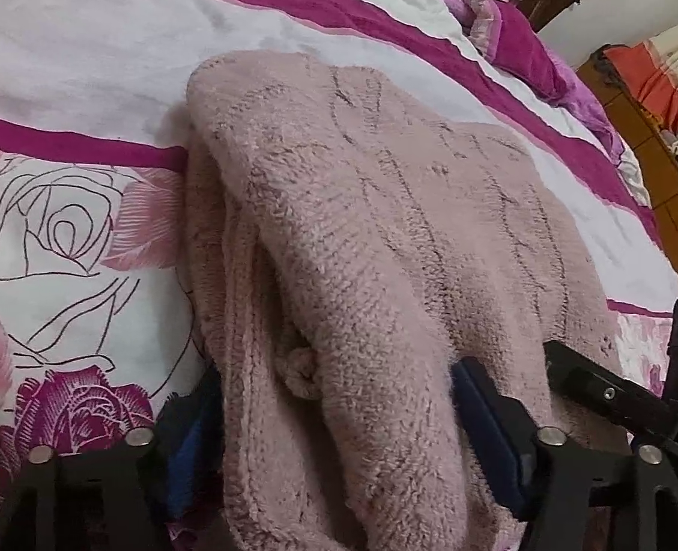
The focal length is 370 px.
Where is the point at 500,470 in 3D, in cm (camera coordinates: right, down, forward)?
(3.7, 4.6, 7.2)

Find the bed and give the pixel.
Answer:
[47, 44]

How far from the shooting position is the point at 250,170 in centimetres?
9.4

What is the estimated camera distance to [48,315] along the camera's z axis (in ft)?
0.27

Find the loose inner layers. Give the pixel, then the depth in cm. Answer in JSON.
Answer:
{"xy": [299, 374], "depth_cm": 8.8}

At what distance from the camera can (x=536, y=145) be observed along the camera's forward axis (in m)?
0.39

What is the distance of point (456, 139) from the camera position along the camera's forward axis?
0.18 meters

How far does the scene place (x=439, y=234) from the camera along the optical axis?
122 mm

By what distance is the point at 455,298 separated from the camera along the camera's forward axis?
113 millimetres

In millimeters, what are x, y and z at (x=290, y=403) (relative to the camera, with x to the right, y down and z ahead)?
(-12, 33, 90)

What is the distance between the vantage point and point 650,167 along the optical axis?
140.3 cm

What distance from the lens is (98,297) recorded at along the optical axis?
9.4cm

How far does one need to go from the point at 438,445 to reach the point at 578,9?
100.07 inches

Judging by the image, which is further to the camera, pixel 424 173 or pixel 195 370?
pixel 424 173

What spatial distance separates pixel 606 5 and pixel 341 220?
8.631 feet

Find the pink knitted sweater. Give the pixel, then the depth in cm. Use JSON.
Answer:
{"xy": [377, 236], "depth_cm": 10.4}

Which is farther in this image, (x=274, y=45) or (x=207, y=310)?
(x=274, y=45)

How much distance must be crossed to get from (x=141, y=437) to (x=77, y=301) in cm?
4.7

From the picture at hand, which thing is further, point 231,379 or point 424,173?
point 424,173

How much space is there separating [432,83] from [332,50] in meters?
0.10
